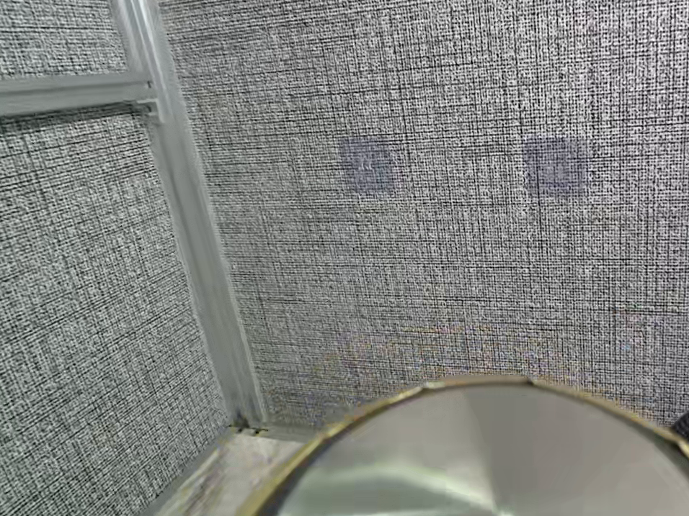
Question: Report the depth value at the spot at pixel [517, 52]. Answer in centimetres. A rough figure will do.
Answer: 47

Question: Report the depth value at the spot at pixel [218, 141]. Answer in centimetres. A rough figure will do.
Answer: 70

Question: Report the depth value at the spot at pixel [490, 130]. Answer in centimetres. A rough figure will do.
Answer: 51

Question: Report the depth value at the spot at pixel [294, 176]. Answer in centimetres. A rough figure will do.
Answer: 66

